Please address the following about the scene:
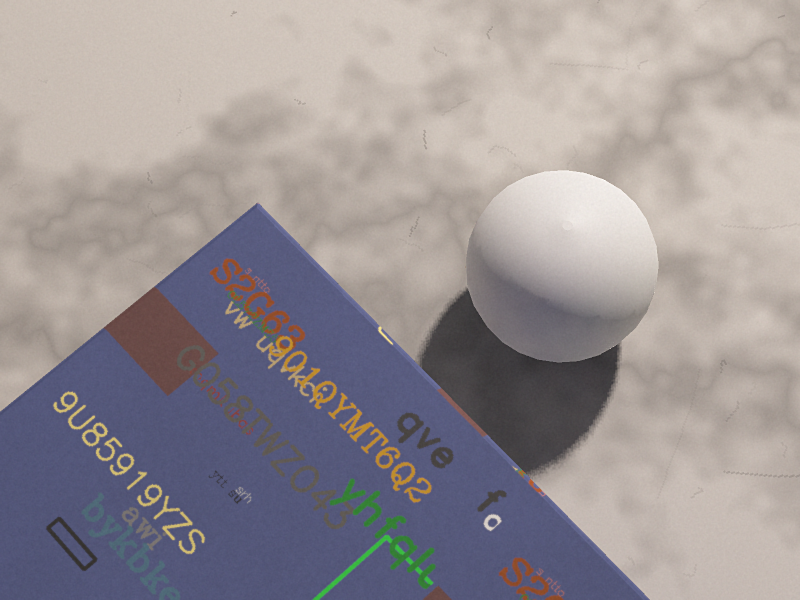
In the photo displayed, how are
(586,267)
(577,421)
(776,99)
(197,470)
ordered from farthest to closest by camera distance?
(776,99), (577,421), (586,267), (197,470)

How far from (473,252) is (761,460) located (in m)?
0.081

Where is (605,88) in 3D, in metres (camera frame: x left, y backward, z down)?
(-0.050, -0.488, -0.052)

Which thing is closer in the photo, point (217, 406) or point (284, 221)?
point (217, 406)

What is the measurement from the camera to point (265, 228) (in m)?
0.259

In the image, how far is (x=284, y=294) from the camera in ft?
0.839

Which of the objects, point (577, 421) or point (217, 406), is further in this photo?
point (577, 421)

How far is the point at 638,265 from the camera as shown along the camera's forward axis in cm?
43.2

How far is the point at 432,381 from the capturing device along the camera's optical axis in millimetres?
251

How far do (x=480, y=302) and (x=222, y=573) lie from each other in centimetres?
20.4

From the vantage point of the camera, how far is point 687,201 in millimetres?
476

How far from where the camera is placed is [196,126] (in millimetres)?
486

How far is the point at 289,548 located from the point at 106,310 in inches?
9.17

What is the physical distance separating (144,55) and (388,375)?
260 millimetres

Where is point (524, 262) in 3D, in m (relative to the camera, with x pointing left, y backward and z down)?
(-0.027, -0.428, -0.008)

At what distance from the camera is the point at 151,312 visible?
255 millimetres

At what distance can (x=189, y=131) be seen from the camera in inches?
19.11
